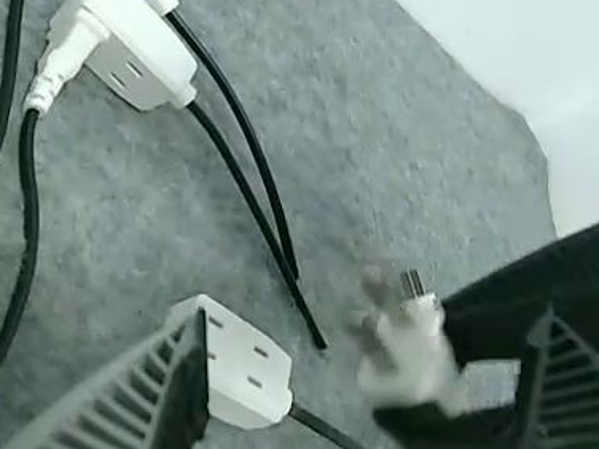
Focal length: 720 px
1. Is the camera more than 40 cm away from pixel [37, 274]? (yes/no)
No
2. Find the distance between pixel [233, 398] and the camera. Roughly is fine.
24 cm
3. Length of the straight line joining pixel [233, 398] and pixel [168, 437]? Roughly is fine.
15 cm
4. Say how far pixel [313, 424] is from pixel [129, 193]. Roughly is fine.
12 cm
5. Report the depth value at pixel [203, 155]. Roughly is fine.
31 cm
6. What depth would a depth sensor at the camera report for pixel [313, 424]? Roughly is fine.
30 cm
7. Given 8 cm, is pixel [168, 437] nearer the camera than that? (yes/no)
No
